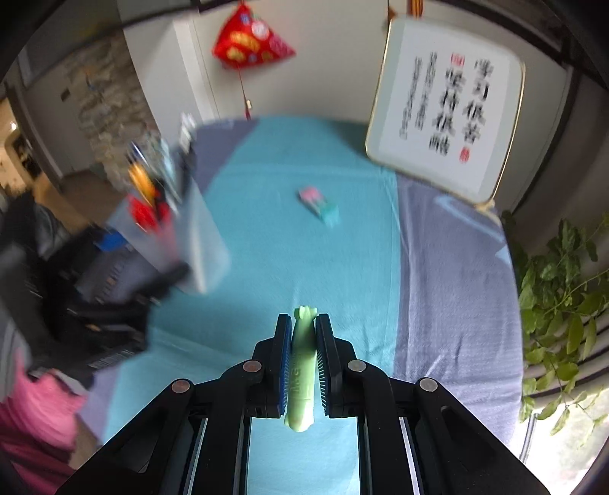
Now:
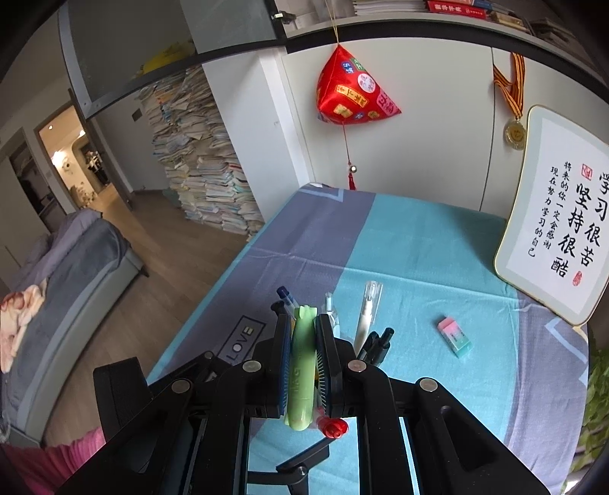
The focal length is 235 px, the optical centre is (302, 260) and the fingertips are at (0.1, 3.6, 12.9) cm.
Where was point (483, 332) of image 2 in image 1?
[353, 200]
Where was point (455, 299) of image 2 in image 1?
[321, 177]
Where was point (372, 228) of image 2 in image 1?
[252, 141]
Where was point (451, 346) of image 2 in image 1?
[314, 210]
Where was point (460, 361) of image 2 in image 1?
[326, 225]
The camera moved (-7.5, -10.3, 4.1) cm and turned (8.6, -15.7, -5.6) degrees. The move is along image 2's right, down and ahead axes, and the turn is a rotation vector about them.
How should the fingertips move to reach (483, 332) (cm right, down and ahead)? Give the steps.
Same point in image 1: (353, 200)
Lens distortion: too large to triangulate
Depth by eye ≈ 19.9 cm
Right of the camera ≈ 20.6 cm
Down from the camera ≈ 8.3 cm
From the fingertips = (right, down, depth) - fingertips = (20.6, 8.3, 19.9) - (0.1, 3.6, 12.9) = (20.5, 4.7, 7.0) cm
Between the fingers? no
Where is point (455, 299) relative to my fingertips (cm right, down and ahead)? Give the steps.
Same point in image 1: (321, 177)
Lens distortion: too large to triangulate
Depth by eye ≈ 23.8 cm
Right of the camera ≈ 18.5 cm
Down from the camera ≈ 4.8 cm
From the fingertips = (right, down, depth) - fingertips = (18.5, 4.8, 23.8) - (0.1, 3.6, 12.9) = (18.4, 1.2, 10.9) cm
Between the fingers? no
